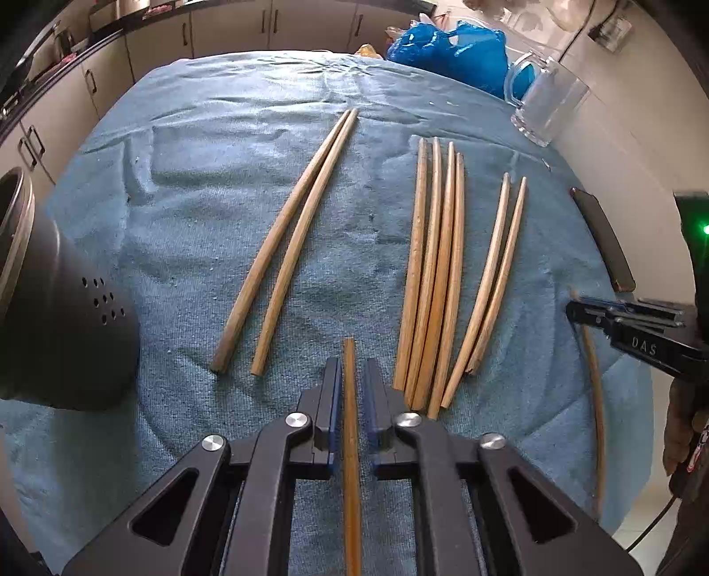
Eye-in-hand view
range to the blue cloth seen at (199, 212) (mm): 145
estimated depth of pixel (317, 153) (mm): 179
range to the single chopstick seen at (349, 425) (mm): 115
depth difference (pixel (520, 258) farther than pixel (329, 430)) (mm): 116
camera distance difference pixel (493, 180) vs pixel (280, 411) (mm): 107
